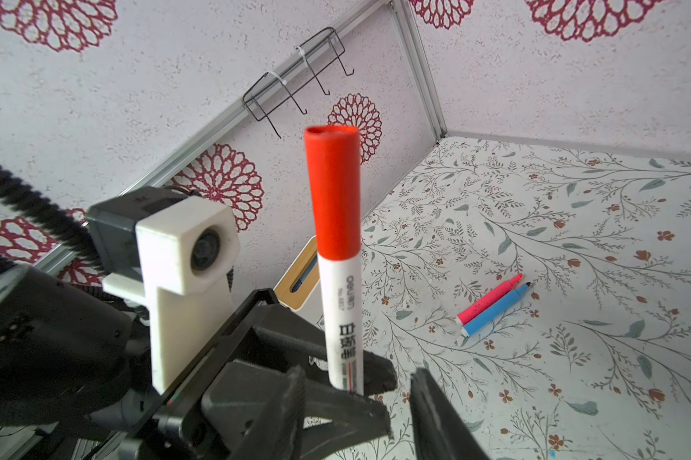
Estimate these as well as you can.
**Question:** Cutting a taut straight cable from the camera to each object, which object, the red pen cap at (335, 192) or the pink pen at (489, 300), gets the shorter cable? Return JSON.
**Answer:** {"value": "the red pen cap"}

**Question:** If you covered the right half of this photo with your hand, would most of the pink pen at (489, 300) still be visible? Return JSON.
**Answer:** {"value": "no"}

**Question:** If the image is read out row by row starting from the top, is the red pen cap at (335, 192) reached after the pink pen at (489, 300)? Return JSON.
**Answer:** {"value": "no"}

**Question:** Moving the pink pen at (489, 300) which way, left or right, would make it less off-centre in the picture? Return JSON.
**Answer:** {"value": "left"}

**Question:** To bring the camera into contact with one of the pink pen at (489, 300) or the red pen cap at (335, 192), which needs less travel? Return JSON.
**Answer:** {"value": "the red pen cap"}

